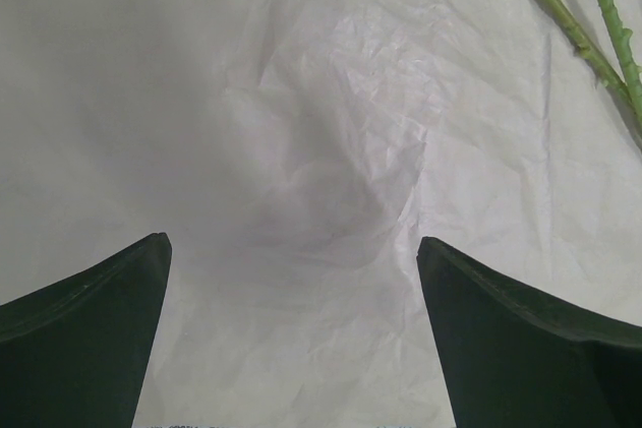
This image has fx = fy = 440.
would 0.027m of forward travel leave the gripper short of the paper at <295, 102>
Yes.

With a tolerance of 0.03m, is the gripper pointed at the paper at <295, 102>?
Yes.

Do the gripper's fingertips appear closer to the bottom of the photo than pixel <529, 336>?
No.

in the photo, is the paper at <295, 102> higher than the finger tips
Yes.

